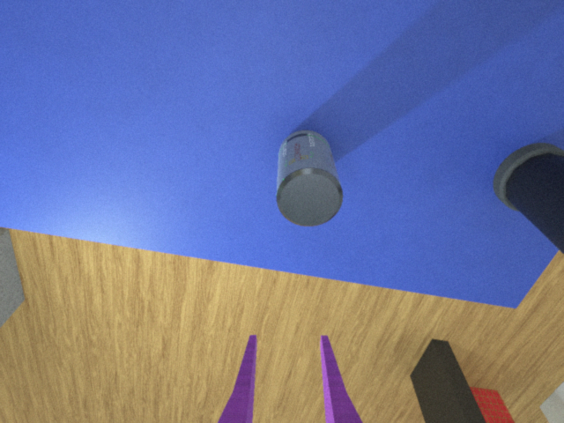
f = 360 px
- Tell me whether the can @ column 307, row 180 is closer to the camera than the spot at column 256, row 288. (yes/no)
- Yes
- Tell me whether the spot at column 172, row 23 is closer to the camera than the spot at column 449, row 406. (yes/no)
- Yes
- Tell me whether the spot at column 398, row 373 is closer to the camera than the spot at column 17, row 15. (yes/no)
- No
